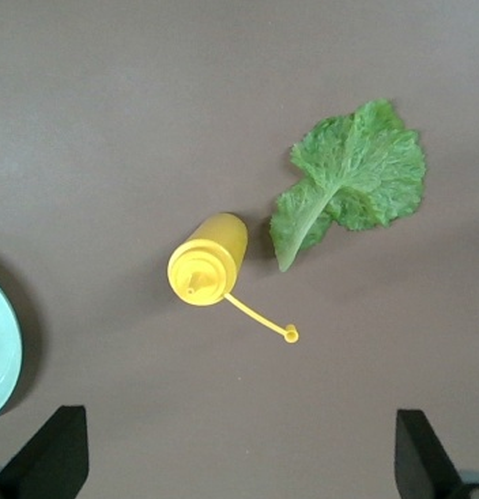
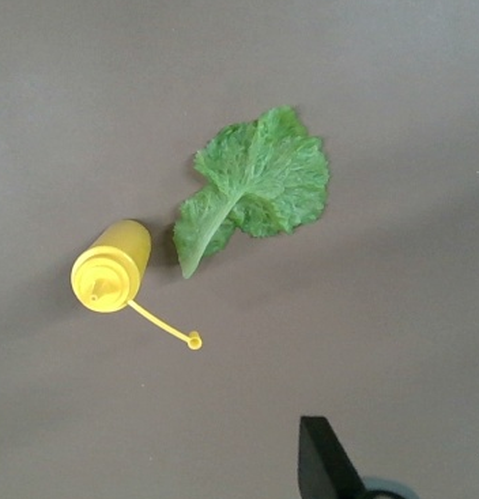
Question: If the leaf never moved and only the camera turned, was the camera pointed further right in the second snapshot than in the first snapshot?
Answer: yes

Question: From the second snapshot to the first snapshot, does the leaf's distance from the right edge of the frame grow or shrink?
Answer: shrink

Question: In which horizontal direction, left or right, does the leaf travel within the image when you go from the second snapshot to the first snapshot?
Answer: right

